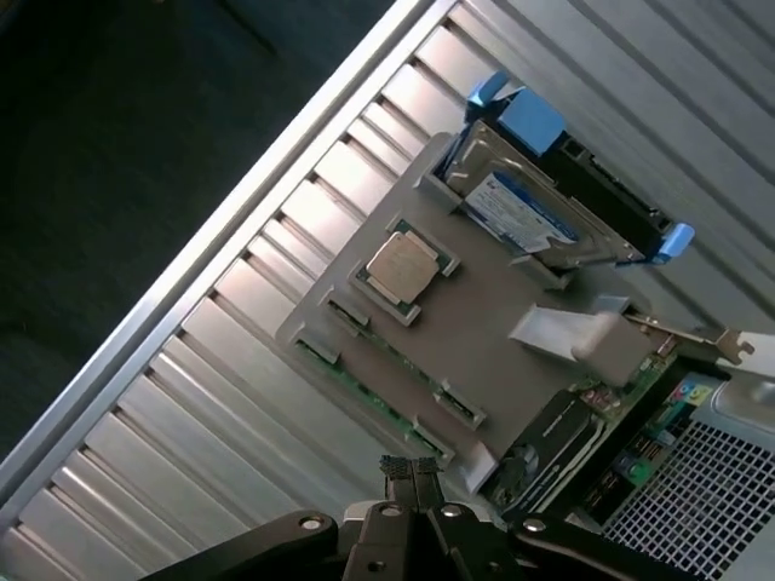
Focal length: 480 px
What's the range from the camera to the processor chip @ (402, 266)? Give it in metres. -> ~0.350 m
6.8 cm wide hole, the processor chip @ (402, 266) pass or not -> yep
